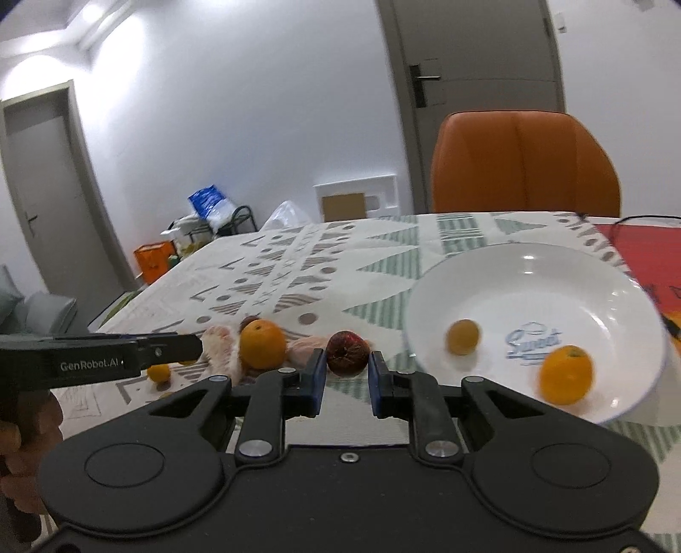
Please tell me whether the spot at 494,90 or the spot at 610,334 is farther from the camera.
=> the spot at 494,90
does the spot at 210,392 sit further than 50 mm away from the lens
(Y/N)
=> Y
Estimate depth: the spot at 327,427. Roughly is fine.
=> about 196 mm
Can you tell me which is farther away, the spot at 576,286 or the spot at 264,177?
=> the spot at 264,177
If I'm looking through this camera, how far away is the spot at 613,238? Roughly is fine.
=> about 331 mm
Using depth, how far is the spot at 610,334 from the spot at 327,427? Roughly is fine.
=> about 228 mm
